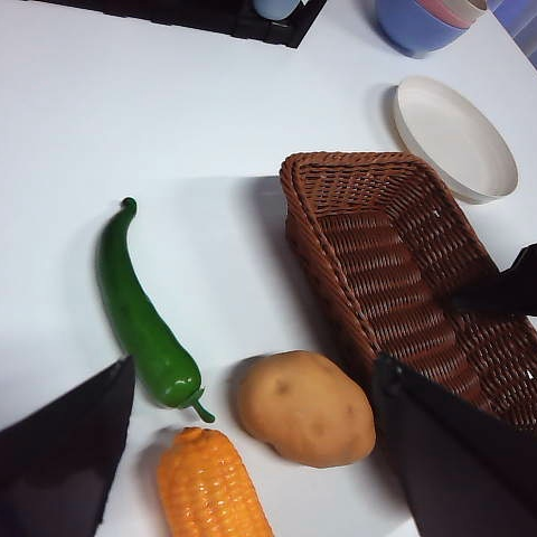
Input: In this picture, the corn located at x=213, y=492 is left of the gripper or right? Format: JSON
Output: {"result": "left"}
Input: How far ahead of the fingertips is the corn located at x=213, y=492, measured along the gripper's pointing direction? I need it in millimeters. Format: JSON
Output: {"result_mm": 92}
